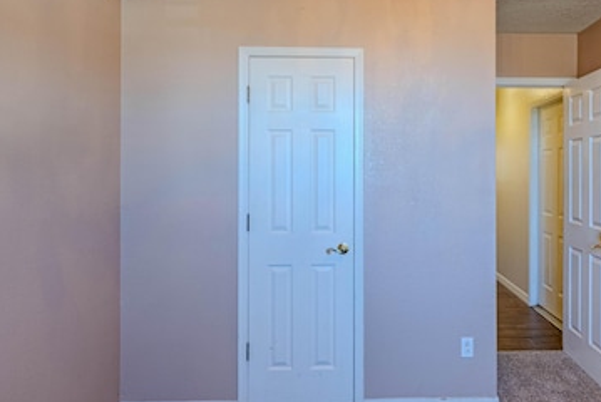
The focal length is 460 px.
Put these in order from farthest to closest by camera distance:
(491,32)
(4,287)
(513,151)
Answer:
(513,151) > (491,32) > (4,287)

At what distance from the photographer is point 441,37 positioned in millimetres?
2531

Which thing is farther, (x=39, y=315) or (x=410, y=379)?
(x=410, y=379)

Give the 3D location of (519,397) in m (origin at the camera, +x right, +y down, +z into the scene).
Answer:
(1.32, 1.18, 2.57)

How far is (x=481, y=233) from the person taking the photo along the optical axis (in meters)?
2.52

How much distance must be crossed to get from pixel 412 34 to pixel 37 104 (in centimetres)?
187

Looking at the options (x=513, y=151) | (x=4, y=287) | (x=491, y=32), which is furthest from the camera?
(x=513, y=151)

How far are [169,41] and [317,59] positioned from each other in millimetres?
836

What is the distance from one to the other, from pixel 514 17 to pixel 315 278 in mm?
2132

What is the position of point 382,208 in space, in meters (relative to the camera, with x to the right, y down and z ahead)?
(0.49, 0.04, 2.61)

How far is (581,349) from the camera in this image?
2863mm

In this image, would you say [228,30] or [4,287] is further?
[228,30]

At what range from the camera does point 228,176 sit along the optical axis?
2709 millimetres

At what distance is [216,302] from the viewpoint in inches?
108

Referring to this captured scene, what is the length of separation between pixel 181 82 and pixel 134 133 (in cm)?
39

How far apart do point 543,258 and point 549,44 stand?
7.30 feet

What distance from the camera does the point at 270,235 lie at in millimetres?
2701

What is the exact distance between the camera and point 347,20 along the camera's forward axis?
8.56 ft

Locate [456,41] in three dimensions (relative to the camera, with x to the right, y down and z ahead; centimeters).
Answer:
(91, -92, 252)

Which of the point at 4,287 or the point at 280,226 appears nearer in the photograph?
the point at 4,287

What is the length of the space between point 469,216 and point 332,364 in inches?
46.3

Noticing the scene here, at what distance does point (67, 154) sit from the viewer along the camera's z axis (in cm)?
234

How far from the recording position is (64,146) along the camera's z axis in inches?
91.0
